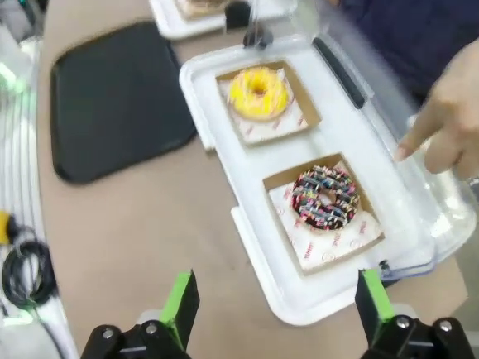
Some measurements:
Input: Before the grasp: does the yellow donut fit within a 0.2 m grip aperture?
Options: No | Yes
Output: Yes
